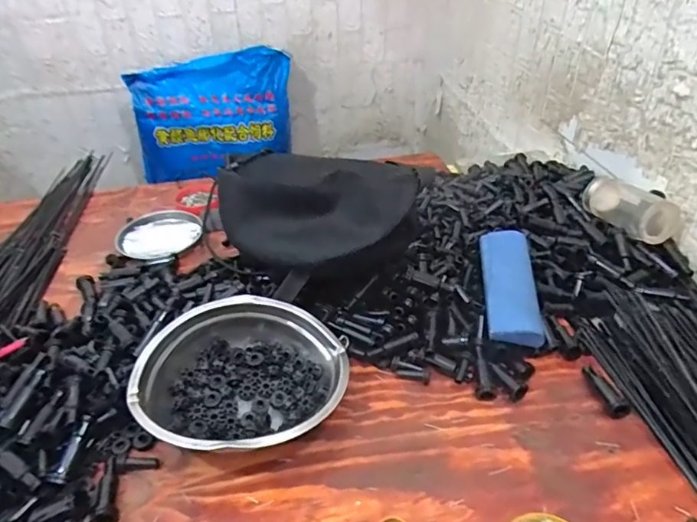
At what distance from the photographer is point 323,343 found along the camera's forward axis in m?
0.594

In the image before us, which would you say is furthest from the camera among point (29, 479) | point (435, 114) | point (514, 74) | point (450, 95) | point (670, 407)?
point (435, 114)

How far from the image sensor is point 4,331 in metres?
0.674

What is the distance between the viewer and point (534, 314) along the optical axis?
0.606 m

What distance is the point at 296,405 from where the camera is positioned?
575 millimetres

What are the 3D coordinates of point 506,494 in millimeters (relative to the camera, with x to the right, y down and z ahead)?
(152, 224, 498)

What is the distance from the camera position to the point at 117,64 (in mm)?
1755

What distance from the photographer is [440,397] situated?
1.955ft

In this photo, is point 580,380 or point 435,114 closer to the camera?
point 580,380

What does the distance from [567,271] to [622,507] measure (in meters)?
0.325

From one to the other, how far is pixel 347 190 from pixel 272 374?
239 mm

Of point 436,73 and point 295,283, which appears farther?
point 436,73

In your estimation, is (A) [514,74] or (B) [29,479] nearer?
(B) [29,479]

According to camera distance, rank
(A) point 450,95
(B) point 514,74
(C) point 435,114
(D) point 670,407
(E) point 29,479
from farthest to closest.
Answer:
(C) point 435,114, (A) point 450,95, (B) point 514,74, (D) point 670,407, (E) point 29,479

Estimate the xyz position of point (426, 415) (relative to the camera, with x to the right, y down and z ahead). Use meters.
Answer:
(0.085, 0.169, 0.569)

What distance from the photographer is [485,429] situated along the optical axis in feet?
1.826

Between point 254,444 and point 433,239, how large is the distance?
39.5 centimetres

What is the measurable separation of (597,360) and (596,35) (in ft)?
1.955

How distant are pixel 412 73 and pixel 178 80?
33.56 inches

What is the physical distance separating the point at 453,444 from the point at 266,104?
1425mm

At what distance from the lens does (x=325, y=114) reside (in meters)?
2.047

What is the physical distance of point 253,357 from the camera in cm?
60.6

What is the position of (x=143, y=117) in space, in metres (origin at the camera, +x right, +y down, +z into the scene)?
(-0.625, -0.438, 1.585)
